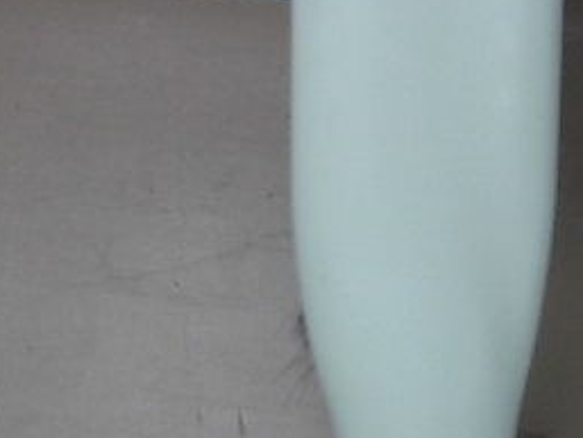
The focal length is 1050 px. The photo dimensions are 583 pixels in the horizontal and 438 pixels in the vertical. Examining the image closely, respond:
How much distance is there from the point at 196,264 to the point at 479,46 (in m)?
0.307

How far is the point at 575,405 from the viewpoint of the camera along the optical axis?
426 millimetres

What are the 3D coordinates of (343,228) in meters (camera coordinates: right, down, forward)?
(0.007, 0.001, 0.146)

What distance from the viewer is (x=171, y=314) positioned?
444mm

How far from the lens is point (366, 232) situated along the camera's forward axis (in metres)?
0.145

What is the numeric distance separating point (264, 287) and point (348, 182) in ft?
0.971

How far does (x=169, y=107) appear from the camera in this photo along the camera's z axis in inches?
17.41

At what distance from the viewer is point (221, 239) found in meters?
0.441

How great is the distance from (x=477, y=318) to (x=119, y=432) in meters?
0.330

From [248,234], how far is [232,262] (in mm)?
13

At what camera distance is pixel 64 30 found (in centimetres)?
44.6

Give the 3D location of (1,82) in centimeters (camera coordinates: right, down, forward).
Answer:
(-11.9, -5.5, 45.0)

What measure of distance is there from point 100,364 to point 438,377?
32.6 cm

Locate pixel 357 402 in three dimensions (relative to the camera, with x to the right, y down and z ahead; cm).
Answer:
(0.9, 2.5, 14.3)

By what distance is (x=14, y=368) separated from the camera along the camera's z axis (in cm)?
45.2

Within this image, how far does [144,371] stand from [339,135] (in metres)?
0.316

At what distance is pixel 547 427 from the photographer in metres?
0.427

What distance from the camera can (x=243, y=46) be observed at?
438 millimetres
